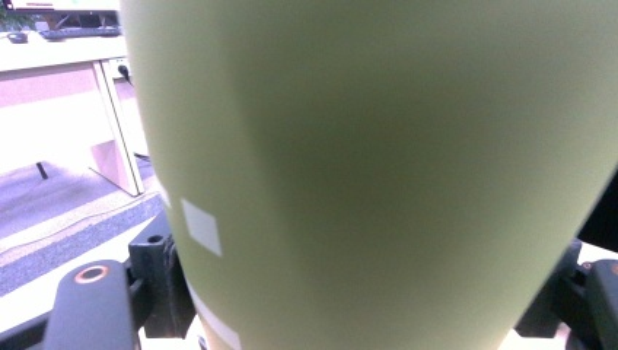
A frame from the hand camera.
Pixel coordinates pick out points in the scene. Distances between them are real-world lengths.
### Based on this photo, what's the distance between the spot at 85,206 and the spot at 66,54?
0.71 meters

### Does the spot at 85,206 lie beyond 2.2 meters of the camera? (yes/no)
No

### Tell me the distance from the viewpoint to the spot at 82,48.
1.25 meters

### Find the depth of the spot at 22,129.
1.20 meters

